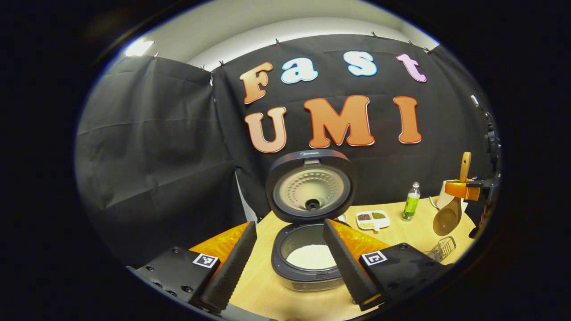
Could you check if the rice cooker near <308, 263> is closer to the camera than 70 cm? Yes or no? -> yes
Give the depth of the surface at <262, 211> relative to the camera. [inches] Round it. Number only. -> 49
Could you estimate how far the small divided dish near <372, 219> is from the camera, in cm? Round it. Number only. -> 53
